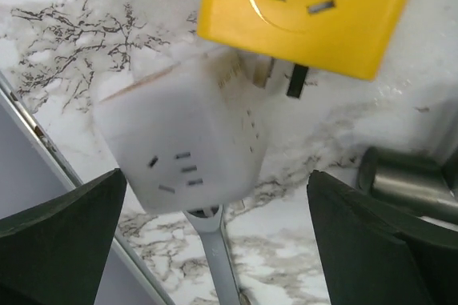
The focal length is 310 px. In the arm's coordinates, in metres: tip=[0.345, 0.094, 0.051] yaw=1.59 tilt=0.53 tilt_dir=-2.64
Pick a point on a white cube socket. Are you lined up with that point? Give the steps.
White cube socket: at (181, 140)
Going straight down, the gripper lands at: (217, 179)
Error right in the image ≈ -0.007 m
Error up in the image ≈ 0.028 m
Image right, in the arm's axes = (cos(yaw), sin(yaw)) = (cos(1.59), sin(1.59)) = (-0.019, 1.000)
Image up, in the arm's axes = (-sin(yaw), cos(yaw)) = (-1.000, -0.019)
Move = error right × image right + error up × image up = -0.007 × (-0.019, 1.000) + 0.028 × (-1.000, -0.019) = (-0.028, -0.008) m
New position = tip + move = (0.345, 0.094) + (-0.028, -0.008) = (0.317, 0.086) m
Length of the move = √((-0.028)² + (-0.008)²) = 0.029 m
Lined up (within 0.02 m)? 0.029 ≥ 0.02, so no
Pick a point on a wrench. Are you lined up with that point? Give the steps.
Wrench: at (221, 280)
Going straight down, the gripper lands at: (217, 179)
Error right in the image ≈ -0.011 m
Error up in the image ≈ -0.107 m
Image right, in the arm's axes = (cos(yaw), sin(yaw)) = (cos(1.59), sin(1.59)) = (-0.019, 1.000)
Image up, in the arm's axes = (-sin(yaw), cos(yaw)) = (-1.000, -0.019)
Move = error right × image right + error up × image up = -0.011 × (-0.019, 1.000) + (-0.107) × (-1.000, -0.019) = (0.107, -0.009) m
New position = tip + move = (0.345, 0.094) + (0.107, -0.009) = (0.452, 0.085) m
Length of the move = √(0.107² + (-0.009)²) = 0.107 m
Lined up (within 0.02 m)? 0.107 ≥ 0.02, so no
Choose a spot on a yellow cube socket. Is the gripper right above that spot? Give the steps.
Yellow cube socket: at (309, 0)
Going straight down, the gripper lands at: (217, 179)
Error right in the image ≈ 0.037 m
Error up in the image ≈ 0.078 m
Image right, in the arm's axes = (cos(yaw), sin(yaw)) = (cos(1.59), sin(1.59)) = (-0.019, 1.000)
Image up, in the arm's axes = (-sin(yaw), cos(yaw)) = (-1.000, -0.019)
Move = error right × image right + error up × image up = 0.037 × (-0.019, 1.000) + 0.078 × (-1.000, -0.019) = (-0.079, 0.036) m
New position = tip + move = (0.345, 0.094) + (-0.079, 0.036) = (0.266, 0.130) m
Length of the move = √((-0.079)² + 0.036²) = 0.087 m
Lined up (within 0.02 m)? 0.087 ≥ 0.02, so no
